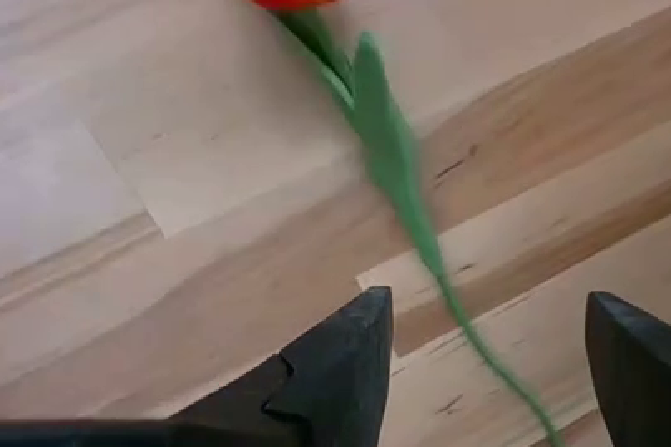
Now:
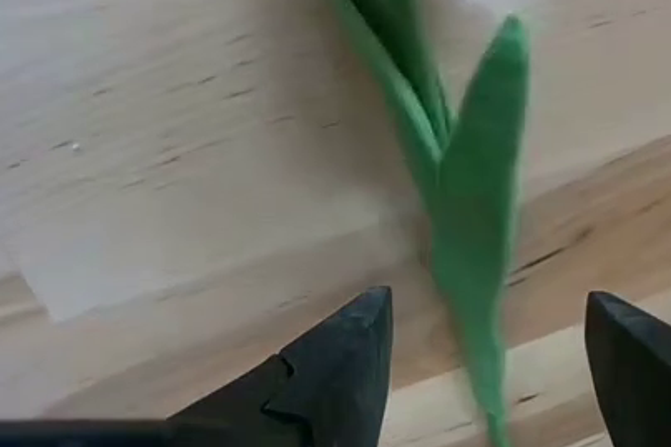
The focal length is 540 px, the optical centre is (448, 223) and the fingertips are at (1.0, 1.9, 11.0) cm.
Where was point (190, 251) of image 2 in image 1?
[233, 188]
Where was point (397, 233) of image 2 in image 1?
[351, 163]
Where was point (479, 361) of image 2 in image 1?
[423, 245]
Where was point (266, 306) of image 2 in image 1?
[281, 219]
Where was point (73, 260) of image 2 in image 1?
[172, 199]
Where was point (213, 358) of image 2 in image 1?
[256, 253]
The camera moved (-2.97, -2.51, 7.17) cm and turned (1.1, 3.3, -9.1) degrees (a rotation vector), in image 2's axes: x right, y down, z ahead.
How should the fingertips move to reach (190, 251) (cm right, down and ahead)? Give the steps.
Same point in image 1: (233, 188)
Lens distortion: small
With the camera's turn undone = (233, 188) rotated by (-1.1, -3.3, 9.1) degrees = (204, 161)
Disparity in y = 161 - 251 = -90 px
Pixels from centre = 161 - 223 = -62 px
Depth = (focal length * move down - pixels from centre * move ahead) / disparity = (540 * (-2.51) - (-62) * 7.17) / (-90) = (-1355.4 - (-444.54)) / (-90) = -910.86 / (-90) = 10.1 cm
Right of the camera = (x - centre x) * depth / focal length = (190 - 448) * 10.1 / 540 = -4.8 cm
Down from the camera = (y - centre y) * depth / focal length = (251 - 223) * 10.1 / 540 = 0.5 cm
Offset = (right, down, depth) - fingertips = (-4.8, 0.5, 10.1) - (1.0, 1.9, 11.0) = (-5.8, -1.4, -0.9) cm
Between the fingers? no
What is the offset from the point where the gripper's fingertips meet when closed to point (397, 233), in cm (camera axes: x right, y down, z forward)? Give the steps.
Same point in image 1: (351, 163)
Lens distortion: small
With the camera's turn undone = (351, 163) rotated by (-1.1, -3.3, 9.1) degrees = (329, 156)
Disparity in y = 156 - 233 = -77 px
Pixels from centre = 156 - 223 = -67 px
Depth = (focal length * move down - pixels from centre * move ahead) / disparity = (540 * (-2.51) - (-67) * 7.17) / (-77) = (-1355.4 - (-480.39)) / (-77) = -875.01 / (-77) = 11.4 cm
Right of the camera = (x - centre x) * depth / focal length = (397 - 448) * 11.4 / 540 = -1.1 cm
Down from the camera = (y - centre y) * depth / focal length = (233 - 223) * 11.4 / 540 = 0.2 cm
Offset = (right, down, depth) - fingertips = (-1.1, 0.2, 11.4) - (1.0, 1.9, 11.0) = (-2.1, -1.7, 0.4) cm
Between the fingers? maybe
